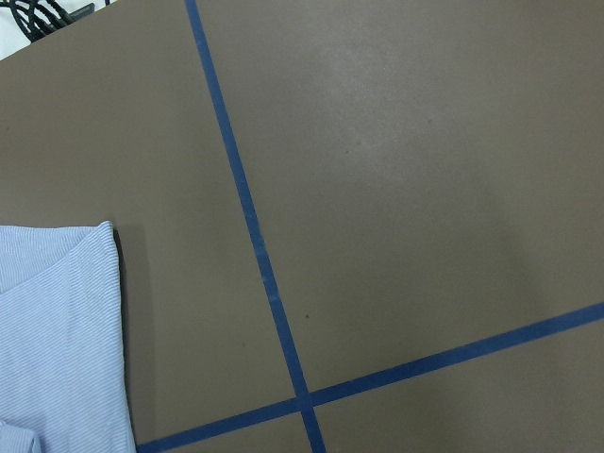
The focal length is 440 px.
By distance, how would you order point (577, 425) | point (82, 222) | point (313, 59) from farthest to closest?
point (82, 222)
point (313, 59)
point (577, 425)

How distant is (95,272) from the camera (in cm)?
36.7

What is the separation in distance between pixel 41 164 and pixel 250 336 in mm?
263

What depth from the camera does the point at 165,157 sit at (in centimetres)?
38.1

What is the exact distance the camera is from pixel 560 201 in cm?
30.1

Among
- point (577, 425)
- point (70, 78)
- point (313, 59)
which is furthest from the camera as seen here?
point (70, 78)

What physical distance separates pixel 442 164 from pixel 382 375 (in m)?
0.159

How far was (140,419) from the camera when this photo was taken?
0.345 meters

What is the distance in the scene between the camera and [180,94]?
389 millimetres

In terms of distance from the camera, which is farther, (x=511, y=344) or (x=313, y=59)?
(x=313, y=59)

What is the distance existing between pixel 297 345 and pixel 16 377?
250 millimetres

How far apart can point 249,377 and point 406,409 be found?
116 millimetres

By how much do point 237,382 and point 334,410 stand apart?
0.250 feet

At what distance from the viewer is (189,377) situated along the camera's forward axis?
34.1cm

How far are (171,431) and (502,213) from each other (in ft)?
0.974

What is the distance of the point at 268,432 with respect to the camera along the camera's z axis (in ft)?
1.048

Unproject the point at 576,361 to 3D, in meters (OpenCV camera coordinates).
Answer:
(0.177, 0.089, 0.283)

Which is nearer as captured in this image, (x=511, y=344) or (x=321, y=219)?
(x=511, y=344)

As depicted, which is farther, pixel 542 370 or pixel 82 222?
pixel 82 222

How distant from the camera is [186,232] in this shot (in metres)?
0.364

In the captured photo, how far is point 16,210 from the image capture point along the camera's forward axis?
41.0cm

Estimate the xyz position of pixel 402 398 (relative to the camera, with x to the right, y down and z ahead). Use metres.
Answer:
(0.069, 0.120, 0.302)

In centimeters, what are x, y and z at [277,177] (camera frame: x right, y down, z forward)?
(-2.0, -3.8, 35.3)
